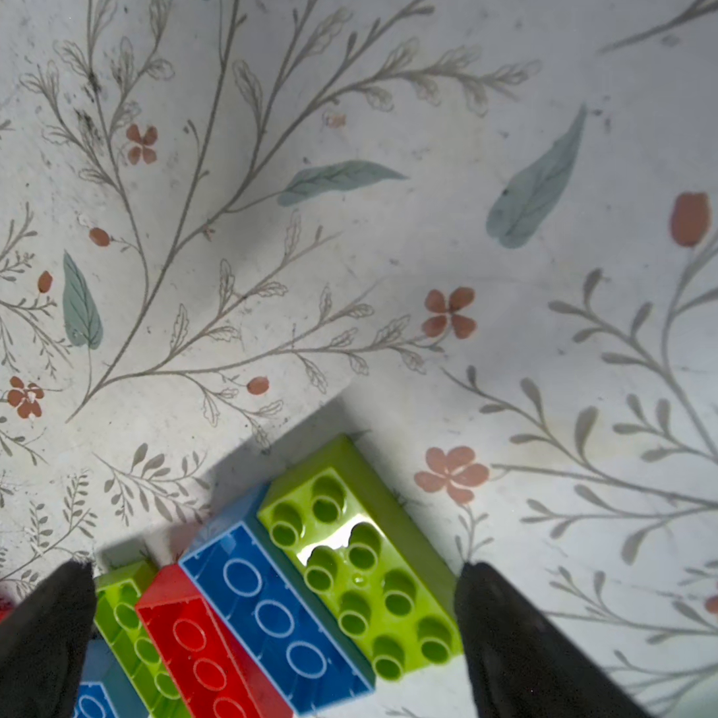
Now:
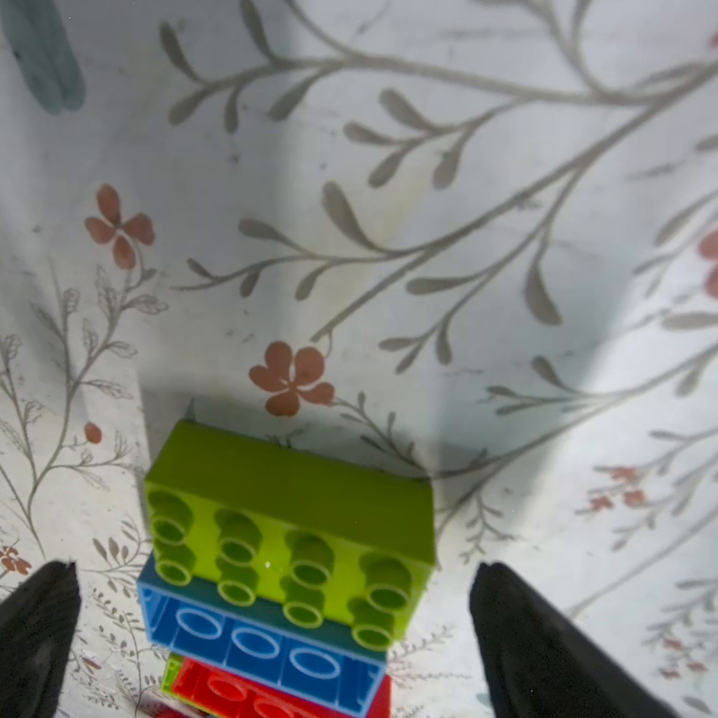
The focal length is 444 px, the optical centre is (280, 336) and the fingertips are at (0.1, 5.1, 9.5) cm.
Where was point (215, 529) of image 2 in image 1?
[348, 531]
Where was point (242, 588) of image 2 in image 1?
[329, 579]
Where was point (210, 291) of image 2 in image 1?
[463, 391]
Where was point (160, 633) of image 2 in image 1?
[195, 563]
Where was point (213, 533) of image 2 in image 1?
[345, 532]
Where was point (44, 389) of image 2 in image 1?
[258, 331]
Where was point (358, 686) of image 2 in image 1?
[323, 695]
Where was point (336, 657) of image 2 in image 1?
[334, 665]
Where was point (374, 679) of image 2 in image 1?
[349, 696]
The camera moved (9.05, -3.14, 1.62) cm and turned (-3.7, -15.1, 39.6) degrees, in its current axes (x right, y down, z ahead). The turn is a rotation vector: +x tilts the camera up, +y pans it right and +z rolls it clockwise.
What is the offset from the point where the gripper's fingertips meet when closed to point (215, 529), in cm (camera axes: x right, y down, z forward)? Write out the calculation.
Same point in image 1: (348, 531)
Lens distortion: small
Without the rotation = (348, 531) rotated by (3.7, 15.1, -39.6) degrees = (578, 383)
Disparity in x = 578 − 215 = 363 px
Pixels from centre = 578 − 280 = 298 px
Depth = (focal length × move right − pixels from centre × move ahead) / disparity = (444 × 9.05 − 298 × 1.62) / 363 = (4018.2 − 482.76) / 363 = 3535.44 / 363 = 9.7 cm
Right of the camera ≈ -1.4 cm
Down from the camera ≈ 4.0 cm
From the fingertips = (right, down, depth) − fingertips = (-1.4, 4.0, 9.7) − (0.1, 5.1, 9.5) = (-1.5, -1.1, 0.2) cm
Would the fingertips close on that exact spot? maybe
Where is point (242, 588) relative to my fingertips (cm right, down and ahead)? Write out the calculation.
Same point in image 1: (329, 579)
Lens distortion: small
Without the rotation = (329, 579) rotated by (3.7, 15.1, -39.6) degrees = (593, 436)
Disparity in x = 593 − 242 = 351 px
Pixels from centre = 593 − 280 = 313 px
Depth = (focal length × move right − pixels from centre × move ahead) / disparity = (444 × 9.05 − 313 × 1.62) / 351 = (4018.2 − 507.06) / 351 = 3511.14 / 351 = 10.0 cm
Right of the camera ≈ -0.9 cm
Down from the camera ≈ 5.3 cm
From the fingertips = (right, down, depth) − fingertips = (-0.9, 5.3, 10.0) − (0.1, 5.1, 9.5) = (-1.0, 0.2, 0.5) cm
Would the fingertips close on that exact spot? yes
